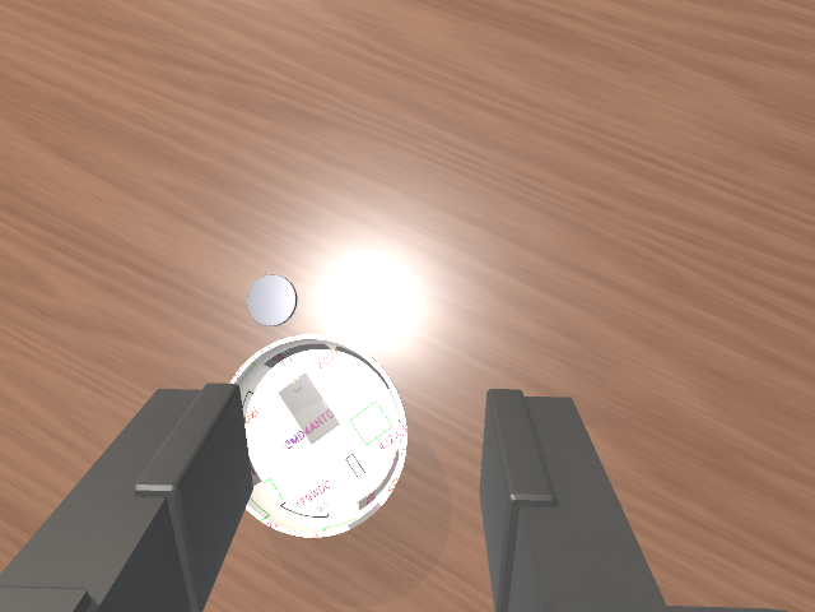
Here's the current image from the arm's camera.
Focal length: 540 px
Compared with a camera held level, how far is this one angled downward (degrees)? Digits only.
79

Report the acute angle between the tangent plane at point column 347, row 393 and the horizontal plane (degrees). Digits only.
0

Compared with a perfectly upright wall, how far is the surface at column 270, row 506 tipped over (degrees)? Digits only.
18

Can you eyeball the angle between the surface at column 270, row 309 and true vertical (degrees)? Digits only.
90

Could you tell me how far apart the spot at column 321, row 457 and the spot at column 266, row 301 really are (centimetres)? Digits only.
8

